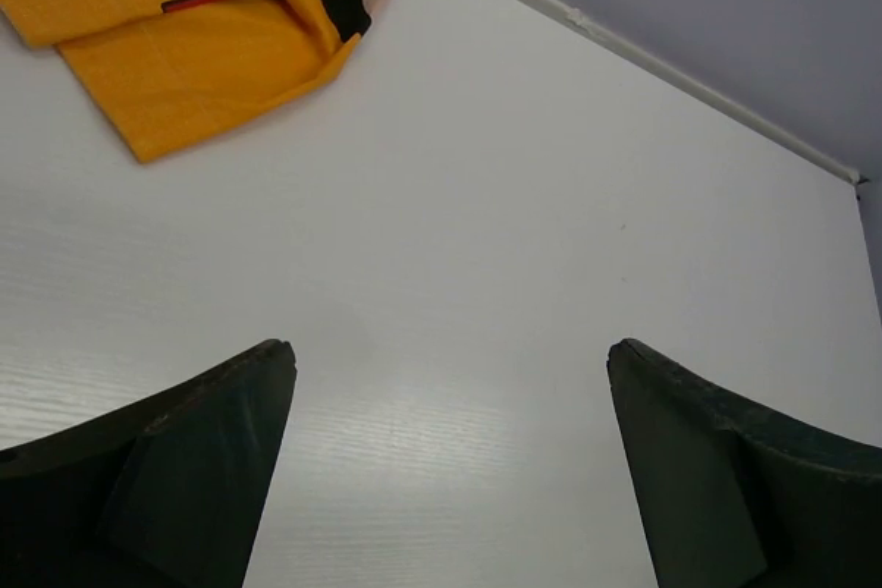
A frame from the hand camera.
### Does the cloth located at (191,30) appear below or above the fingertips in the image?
above

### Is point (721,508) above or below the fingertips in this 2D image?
below

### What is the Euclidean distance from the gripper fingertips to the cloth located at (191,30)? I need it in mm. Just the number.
302

